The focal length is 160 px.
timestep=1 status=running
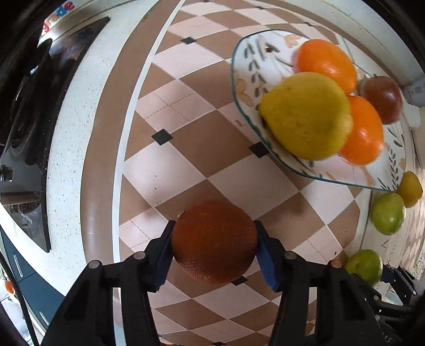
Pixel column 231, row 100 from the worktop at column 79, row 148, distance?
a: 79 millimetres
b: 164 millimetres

b

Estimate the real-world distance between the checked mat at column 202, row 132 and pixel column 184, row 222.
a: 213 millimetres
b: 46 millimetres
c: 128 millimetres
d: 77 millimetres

d

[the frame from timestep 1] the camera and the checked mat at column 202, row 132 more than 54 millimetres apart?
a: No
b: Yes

b

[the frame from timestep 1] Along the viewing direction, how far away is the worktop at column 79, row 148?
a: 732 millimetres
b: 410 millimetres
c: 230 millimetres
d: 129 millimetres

d

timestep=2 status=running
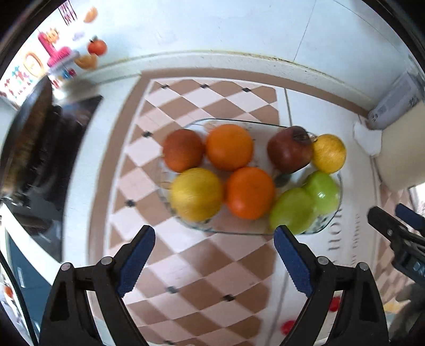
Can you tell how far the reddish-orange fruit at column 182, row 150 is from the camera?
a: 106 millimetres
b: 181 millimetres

b

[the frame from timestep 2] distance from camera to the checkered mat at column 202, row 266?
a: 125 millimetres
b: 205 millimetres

b

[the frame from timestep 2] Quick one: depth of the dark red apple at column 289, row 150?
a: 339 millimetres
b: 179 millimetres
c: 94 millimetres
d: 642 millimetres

b

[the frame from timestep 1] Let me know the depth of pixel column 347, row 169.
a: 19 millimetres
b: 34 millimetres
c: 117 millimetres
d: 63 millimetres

c

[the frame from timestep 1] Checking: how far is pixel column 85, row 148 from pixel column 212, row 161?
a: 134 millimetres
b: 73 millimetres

a

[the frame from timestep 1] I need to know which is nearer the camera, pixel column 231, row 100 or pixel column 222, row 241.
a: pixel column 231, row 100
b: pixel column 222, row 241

b

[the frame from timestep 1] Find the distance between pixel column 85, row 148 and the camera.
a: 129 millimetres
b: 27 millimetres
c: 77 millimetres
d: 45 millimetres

a

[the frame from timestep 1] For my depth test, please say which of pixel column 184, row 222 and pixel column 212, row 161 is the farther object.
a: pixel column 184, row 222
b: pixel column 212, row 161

b

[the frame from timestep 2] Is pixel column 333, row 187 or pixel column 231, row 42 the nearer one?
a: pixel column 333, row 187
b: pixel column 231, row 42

a

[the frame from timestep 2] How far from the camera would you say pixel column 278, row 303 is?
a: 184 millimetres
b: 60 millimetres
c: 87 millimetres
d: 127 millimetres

a

